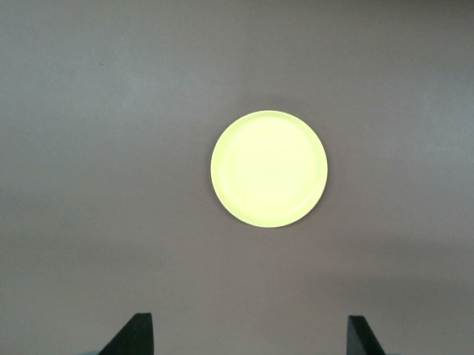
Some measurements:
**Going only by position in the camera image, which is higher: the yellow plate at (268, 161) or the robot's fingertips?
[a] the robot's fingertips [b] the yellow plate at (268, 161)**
b

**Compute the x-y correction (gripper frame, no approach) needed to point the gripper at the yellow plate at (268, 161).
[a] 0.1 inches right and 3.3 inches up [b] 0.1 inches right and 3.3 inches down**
a

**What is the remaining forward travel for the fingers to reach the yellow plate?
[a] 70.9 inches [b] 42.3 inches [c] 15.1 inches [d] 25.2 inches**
c

